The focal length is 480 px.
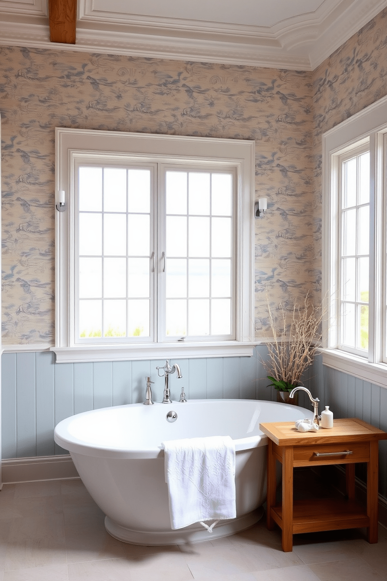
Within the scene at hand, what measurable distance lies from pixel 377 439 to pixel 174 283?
171 cm

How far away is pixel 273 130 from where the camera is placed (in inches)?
141

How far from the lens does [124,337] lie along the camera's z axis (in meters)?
3.43

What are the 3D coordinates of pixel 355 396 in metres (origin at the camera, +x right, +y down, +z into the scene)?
(1.01, 0.66, 2.99)

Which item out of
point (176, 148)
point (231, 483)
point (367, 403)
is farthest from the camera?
point (176, 148)

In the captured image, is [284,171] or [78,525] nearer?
[78,525]

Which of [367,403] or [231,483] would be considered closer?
[231,483]

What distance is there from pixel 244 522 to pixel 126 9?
3.13 metres

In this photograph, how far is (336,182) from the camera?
132 inches

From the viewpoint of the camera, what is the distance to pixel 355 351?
3.13 meters

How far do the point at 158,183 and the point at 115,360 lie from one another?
129cm

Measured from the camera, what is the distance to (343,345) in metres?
3.31

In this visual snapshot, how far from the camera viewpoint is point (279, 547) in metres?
2.45

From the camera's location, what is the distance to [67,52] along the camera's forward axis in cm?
323

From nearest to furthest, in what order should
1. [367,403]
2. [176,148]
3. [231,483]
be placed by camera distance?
[231,483], [367,403], [176,148]

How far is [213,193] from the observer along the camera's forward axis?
356 cm

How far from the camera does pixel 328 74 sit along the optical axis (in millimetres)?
3361

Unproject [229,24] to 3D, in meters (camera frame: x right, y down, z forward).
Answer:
(0.24, -1.76, 3.18)

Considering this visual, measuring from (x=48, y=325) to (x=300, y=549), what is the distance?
6.69ft

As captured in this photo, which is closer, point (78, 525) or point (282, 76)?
point (78, 525)

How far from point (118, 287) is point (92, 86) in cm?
139

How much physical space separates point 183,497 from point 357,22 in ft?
9.45

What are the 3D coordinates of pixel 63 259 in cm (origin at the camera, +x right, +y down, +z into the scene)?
(-88, -21, 325)
